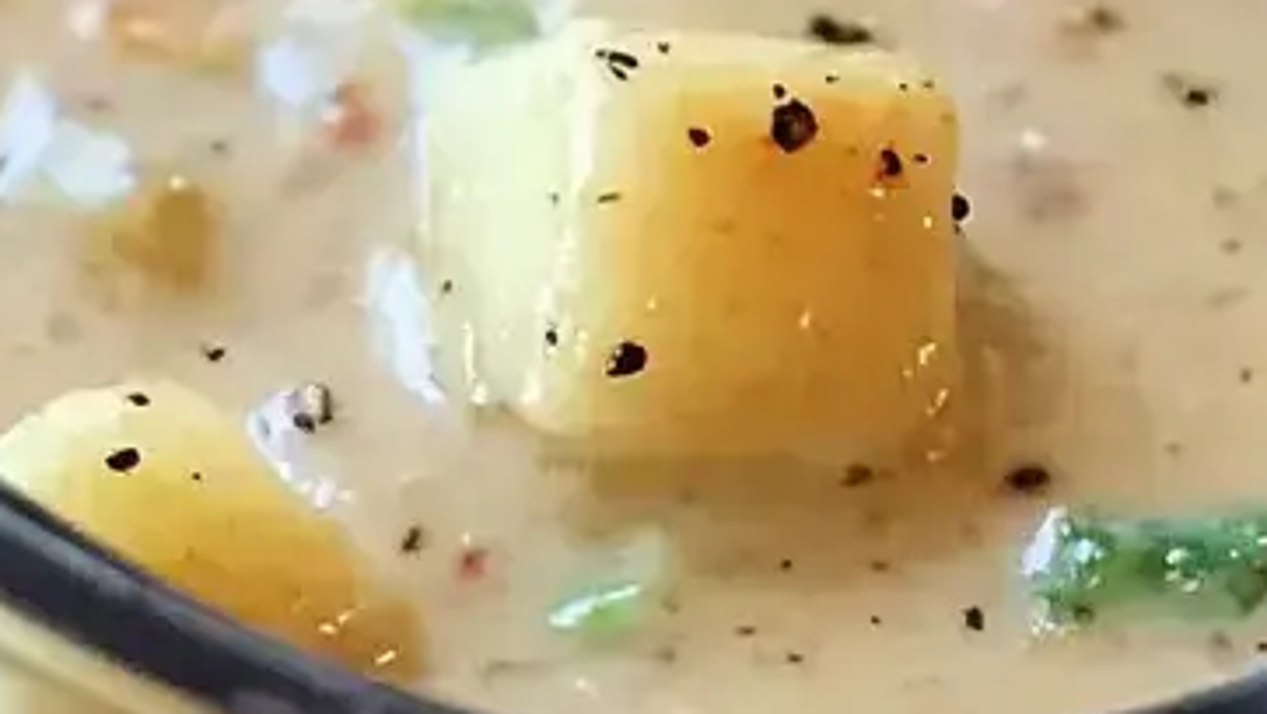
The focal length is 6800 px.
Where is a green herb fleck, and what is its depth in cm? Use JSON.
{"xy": [1160, 561], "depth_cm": 15.3}
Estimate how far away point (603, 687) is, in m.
0.150
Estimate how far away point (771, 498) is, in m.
0.155
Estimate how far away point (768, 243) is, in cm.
15.3
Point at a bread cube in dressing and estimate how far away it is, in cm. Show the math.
Location: (701, 243)
Edge pixels: (428, 187), (953, 295)
Size in pixels = sqrt((953 - 428)^2 + (295 - 187)^2) = 536 px
True size: about 1.2 cm
Distance from the camera = focal length * true size / size in pixels = 6800 * 1.2 / 536 = 15.2 cm
